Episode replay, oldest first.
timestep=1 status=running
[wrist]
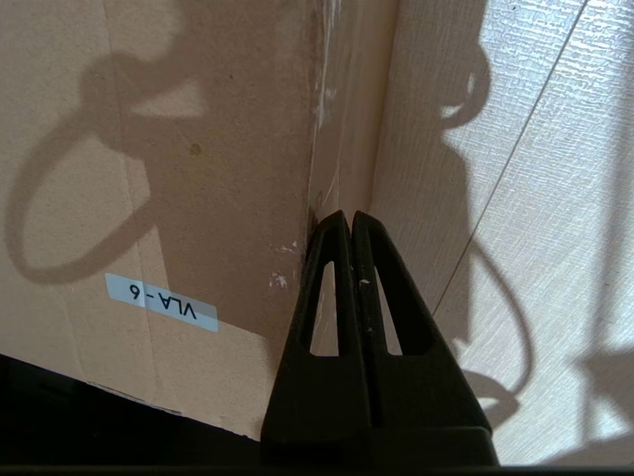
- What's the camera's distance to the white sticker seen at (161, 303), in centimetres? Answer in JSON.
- {"answer_cm": 13.2}
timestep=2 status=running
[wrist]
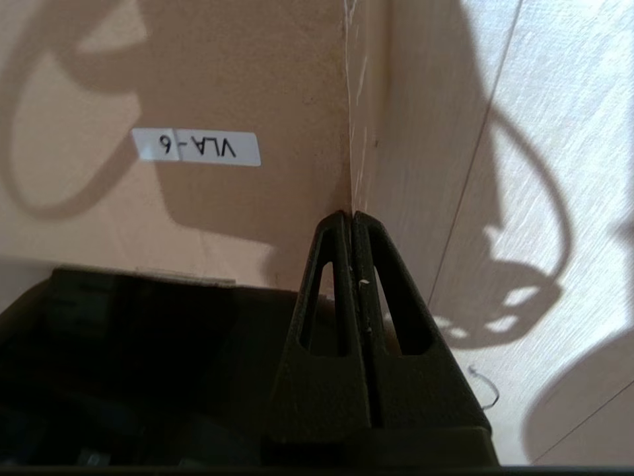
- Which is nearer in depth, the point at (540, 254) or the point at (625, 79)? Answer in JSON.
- {"answer": "point at (625, 79)"}
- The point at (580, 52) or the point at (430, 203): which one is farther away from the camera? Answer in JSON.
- {"answer": "point at (430, 203)"}
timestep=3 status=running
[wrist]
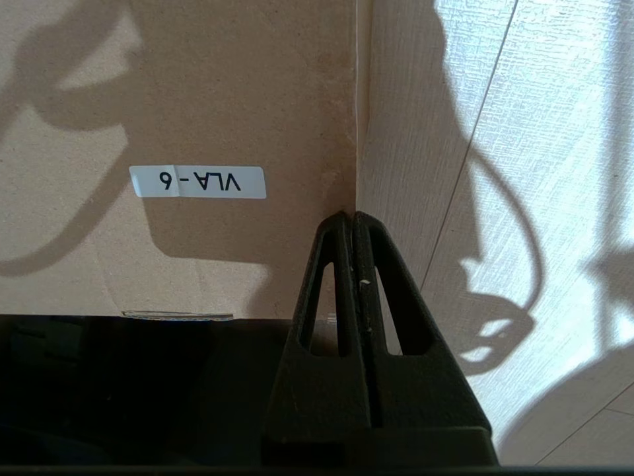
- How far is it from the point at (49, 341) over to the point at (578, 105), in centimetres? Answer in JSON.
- {"answer_cm": 34.9}
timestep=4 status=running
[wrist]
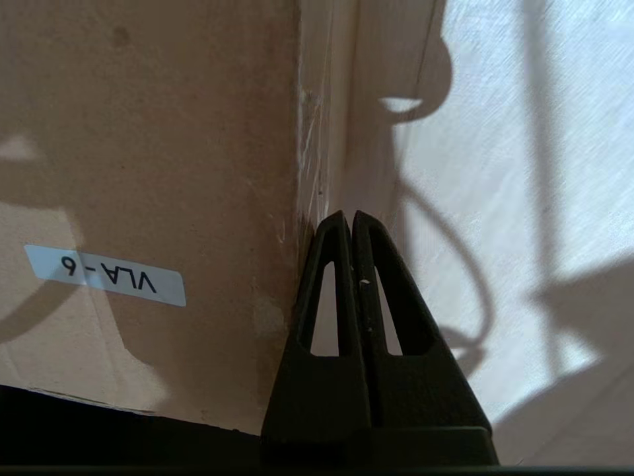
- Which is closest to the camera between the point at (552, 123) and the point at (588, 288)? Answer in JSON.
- {"answer": "point at (552, 123)"}
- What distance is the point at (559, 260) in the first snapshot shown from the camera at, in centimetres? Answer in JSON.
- {"answer_cm": 25.7}
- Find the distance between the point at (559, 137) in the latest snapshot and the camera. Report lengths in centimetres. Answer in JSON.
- {"answer_cm": 21.2}
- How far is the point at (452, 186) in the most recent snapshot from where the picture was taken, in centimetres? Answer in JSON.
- {"answer_cm": 24.4}
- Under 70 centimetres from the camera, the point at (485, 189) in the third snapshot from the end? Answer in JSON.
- {"answer": true}
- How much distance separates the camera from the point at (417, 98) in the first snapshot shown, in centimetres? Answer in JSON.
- {"answer_cm": 22.7}
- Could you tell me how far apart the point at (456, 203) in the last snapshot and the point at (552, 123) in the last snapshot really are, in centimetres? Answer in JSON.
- {"answer_cm": 6.5}
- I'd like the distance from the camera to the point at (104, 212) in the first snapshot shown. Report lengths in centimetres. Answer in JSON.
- {"answer_cm": 12.1}
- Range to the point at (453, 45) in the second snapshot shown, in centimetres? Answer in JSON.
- {"answer_cm": 22.6}
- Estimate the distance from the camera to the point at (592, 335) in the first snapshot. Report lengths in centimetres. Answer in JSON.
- {"answer_cm": 28.2}
